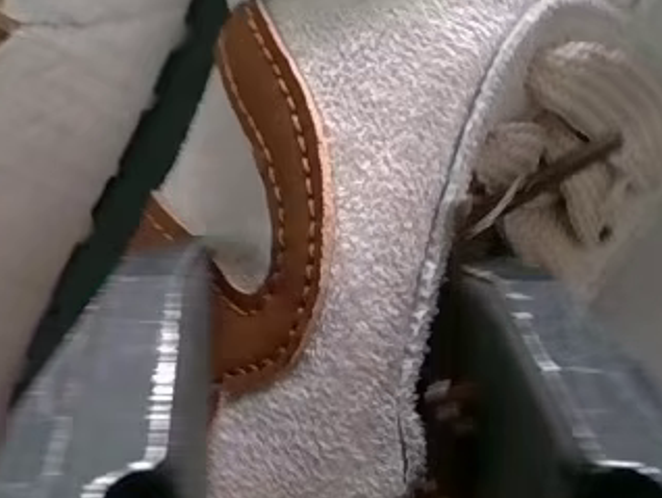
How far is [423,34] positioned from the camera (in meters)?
0.088

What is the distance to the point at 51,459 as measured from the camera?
0.060 m

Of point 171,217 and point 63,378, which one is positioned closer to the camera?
point 63,378

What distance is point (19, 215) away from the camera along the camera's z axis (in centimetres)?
10.1

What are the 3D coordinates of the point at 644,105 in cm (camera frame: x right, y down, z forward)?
(3.6, -1.7, 9.9)

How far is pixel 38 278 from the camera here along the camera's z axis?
0.337ft

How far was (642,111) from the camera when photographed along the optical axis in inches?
3.90

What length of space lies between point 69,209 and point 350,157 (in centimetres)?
4.2

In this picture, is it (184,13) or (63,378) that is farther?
(184,13)

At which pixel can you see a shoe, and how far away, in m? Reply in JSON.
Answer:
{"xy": [440, 159], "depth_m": 0.087}

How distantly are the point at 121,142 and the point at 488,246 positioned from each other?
0.050 m

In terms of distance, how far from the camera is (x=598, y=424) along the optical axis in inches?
2.62

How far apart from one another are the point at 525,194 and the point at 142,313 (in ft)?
0.154

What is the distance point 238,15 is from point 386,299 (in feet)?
0.112

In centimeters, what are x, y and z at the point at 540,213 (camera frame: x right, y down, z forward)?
(2.5, -0.4, 10.2)

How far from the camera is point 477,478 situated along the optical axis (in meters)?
0.082

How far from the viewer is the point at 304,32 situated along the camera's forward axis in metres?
0.087
